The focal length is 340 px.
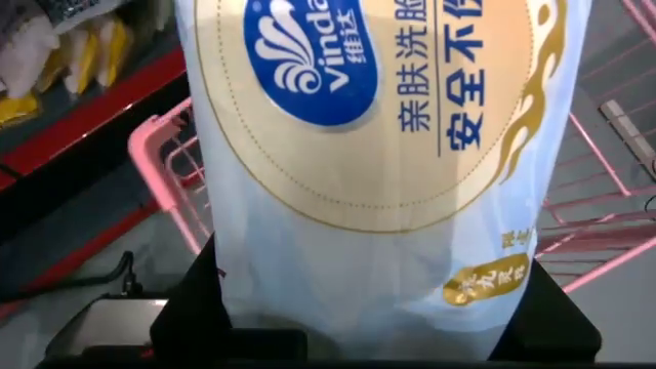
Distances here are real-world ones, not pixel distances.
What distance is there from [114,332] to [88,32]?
61.6 centimetres

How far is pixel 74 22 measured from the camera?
43.3cm

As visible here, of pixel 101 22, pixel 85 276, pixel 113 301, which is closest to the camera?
pixel 101 22

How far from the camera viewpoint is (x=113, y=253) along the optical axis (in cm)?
97.2

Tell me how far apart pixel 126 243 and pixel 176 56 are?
0.676 metres

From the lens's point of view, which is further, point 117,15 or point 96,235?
point 96,235

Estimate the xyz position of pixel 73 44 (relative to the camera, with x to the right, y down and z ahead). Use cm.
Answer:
(-34.9, -19.9, 46.0)

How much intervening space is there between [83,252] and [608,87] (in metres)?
1.718

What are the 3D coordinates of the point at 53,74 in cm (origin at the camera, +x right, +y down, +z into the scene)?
(-39.6, -16.7, 48.5)

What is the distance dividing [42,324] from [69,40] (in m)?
0.837

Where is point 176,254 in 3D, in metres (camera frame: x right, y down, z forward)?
(-0.441, 0.199, 0.995)

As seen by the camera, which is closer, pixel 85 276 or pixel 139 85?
pixel 139 85

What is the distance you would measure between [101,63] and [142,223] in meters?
0.611

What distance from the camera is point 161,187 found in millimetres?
298

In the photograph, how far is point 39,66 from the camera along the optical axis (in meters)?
0.462

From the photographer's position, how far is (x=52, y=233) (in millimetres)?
875

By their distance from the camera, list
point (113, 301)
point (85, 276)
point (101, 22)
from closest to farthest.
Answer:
1. point (101, 22)
2. point (113, 301)
3. point (85, 276)

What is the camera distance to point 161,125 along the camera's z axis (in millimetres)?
295

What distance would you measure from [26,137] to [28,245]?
1.734ft

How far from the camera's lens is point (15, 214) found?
68.1cm

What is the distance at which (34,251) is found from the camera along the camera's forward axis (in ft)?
2.855

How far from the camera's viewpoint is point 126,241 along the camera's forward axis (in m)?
0.980

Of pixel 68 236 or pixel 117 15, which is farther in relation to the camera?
pixel 68 236
